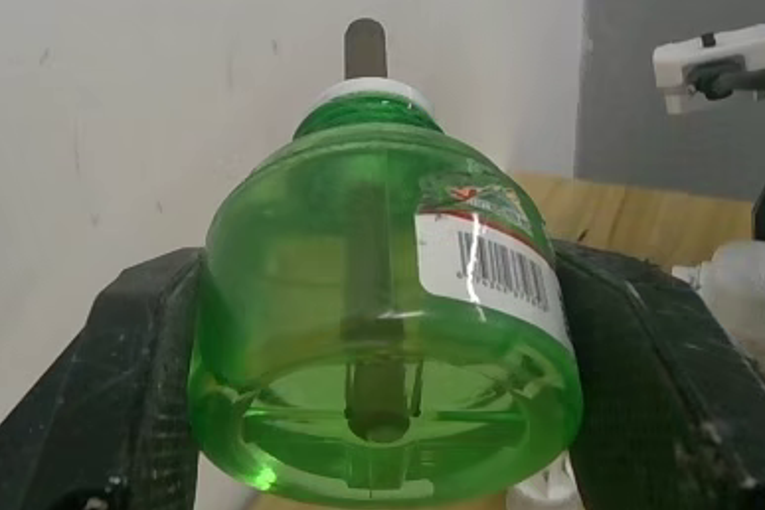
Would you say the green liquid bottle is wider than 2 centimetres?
Yes
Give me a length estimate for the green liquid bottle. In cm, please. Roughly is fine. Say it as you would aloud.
Six centimetres
